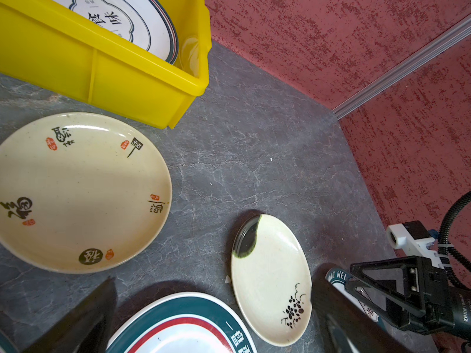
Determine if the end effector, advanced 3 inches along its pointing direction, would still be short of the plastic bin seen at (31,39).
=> Yes.
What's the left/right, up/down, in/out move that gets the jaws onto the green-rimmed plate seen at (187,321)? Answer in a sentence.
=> Move 1.0 inches to the left, 4.8 inches down and 2.1 inches forward.
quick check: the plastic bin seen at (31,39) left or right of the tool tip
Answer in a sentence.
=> For the plastic bin seen at (31,39), it's left.
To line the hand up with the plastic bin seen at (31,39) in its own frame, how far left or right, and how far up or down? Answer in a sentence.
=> Aligning the claw with the plastic bin seen at (31,39) in the gripper frame takes 6.0 inches to the left and 4.3 inches up.
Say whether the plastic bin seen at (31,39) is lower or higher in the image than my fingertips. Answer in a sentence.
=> In the image, the plastic bin seen at (31,39) appears higher than the fingertips.
